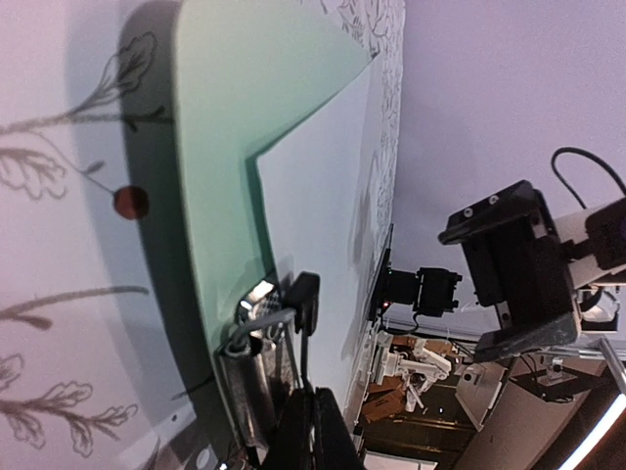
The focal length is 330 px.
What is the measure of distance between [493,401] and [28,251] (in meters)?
1.02

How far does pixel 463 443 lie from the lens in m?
3.14

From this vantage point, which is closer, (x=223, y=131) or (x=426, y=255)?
(x=223, y=131)

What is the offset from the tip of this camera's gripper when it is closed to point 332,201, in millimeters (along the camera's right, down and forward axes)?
(10, -67, 73)

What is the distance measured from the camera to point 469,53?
0.59m

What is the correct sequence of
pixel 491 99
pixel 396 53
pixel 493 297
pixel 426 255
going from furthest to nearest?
1. pixel 426 255
2. pixel 491 99
3. pixel 396 53
4. pixel 493 297

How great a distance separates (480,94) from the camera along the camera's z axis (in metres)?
0.62

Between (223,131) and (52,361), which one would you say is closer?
(52,361)

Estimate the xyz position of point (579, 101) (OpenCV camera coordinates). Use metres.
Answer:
(0.603, -0.288, 0.541)

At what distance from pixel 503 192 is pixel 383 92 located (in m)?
0.20

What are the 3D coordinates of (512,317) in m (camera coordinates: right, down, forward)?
(0.139, 0.061, 0.196)

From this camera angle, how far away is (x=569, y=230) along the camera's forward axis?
179 millimetres

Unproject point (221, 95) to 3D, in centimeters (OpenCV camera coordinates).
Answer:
(-1.8, -2.7, 6.2)

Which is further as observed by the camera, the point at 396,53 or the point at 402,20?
the point at 402,20

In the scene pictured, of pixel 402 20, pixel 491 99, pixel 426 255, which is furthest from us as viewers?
pixel 426 255

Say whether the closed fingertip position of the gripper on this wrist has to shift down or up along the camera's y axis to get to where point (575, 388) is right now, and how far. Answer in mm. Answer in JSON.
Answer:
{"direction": "down", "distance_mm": 365}

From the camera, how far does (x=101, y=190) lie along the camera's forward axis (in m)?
0.04

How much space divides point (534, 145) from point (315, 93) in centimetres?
71.3

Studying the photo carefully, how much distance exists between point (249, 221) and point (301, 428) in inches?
1.98

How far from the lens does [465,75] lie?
0.62 metres

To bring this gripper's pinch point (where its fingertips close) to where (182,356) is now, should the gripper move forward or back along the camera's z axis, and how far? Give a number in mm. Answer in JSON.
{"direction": "back", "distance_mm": 27}

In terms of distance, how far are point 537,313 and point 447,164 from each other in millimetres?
577

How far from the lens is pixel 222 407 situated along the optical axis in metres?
0.09

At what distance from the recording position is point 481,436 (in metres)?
3.01

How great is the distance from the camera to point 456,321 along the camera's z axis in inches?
31.43

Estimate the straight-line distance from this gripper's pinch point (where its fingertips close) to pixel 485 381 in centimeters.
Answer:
97.6

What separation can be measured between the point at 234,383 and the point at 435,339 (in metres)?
0.89
